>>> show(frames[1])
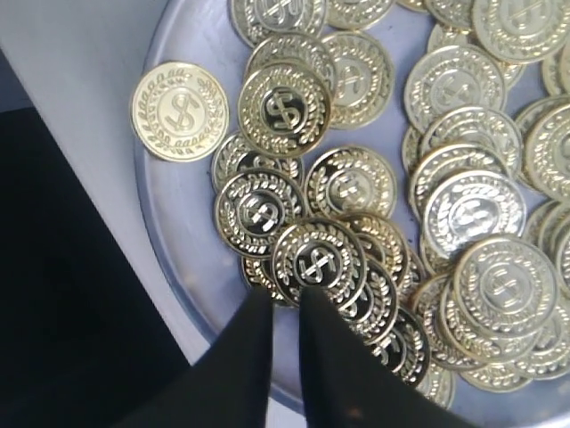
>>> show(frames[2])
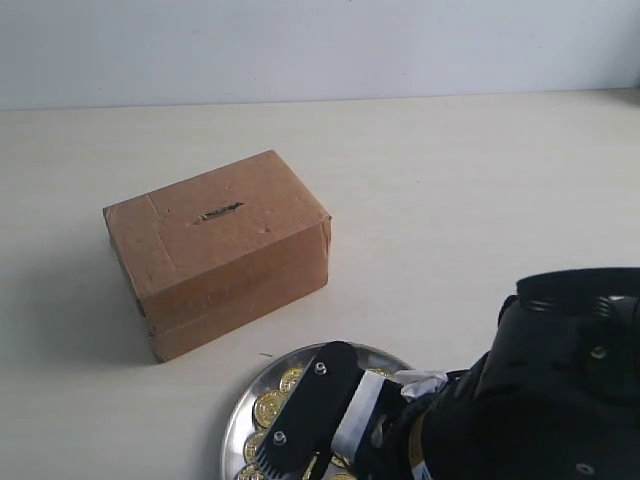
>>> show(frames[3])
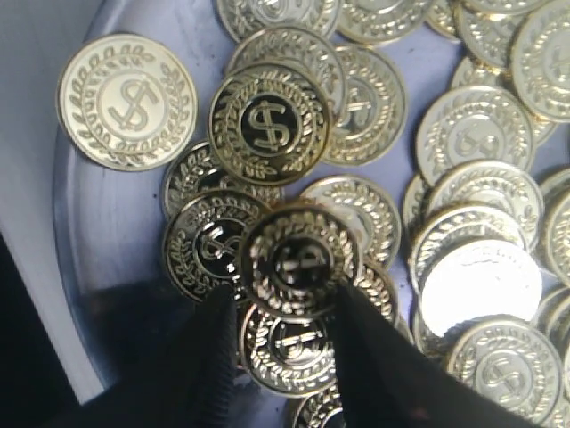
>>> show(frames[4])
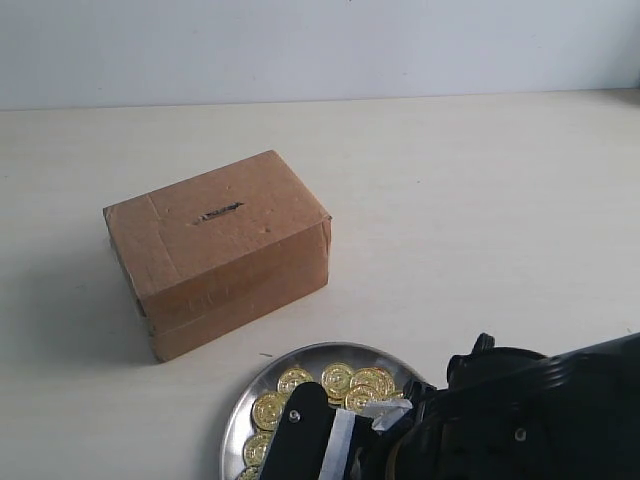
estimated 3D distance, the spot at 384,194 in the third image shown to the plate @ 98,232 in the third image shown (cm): 8.0
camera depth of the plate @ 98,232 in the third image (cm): 12.1
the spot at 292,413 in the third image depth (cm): 12.6
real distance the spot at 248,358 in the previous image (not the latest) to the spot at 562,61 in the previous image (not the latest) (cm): 11.5
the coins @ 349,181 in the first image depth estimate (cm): 15.5
